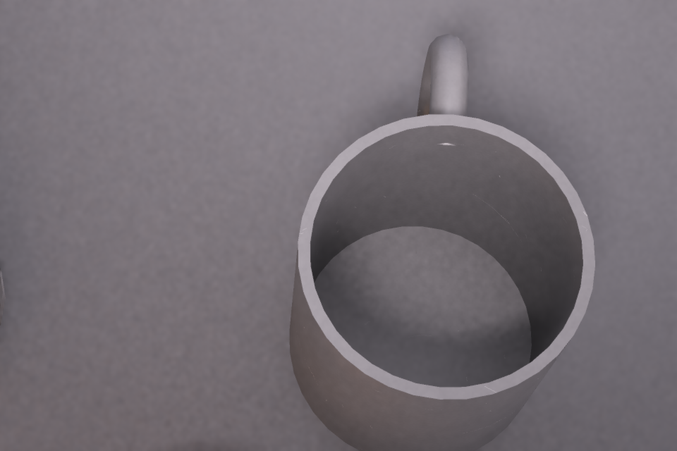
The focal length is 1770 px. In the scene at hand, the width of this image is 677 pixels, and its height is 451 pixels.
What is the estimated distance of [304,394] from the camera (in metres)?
0.513

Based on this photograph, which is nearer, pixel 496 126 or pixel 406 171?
pixel 496 126

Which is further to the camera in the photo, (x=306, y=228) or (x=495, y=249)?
(x=495, y=249)

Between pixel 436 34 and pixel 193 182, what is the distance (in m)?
0.089

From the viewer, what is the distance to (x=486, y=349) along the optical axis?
0.518m

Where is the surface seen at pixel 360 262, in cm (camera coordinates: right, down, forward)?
(0.7, 1.1, 52.5)

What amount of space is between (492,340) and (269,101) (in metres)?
0.101

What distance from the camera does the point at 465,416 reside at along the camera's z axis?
1.478ft

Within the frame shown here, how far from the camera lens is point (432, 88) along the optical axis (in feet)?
1.533

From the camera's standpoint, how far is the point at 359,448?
509 millimetres

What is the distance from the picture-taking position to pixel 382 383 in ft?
1.406

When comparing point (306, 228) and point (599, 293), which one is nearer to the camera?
point (306, 228)

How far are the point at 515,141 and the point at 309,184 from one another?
0.102 m

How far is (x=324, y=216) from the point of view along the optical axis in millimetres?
466

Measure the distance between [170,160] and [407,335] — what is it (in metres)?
0.089

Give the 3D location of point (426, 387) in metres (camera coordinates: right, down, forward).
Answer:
(0.021, 0.039, 0.429)

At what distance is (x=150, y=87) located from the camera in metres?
0.543
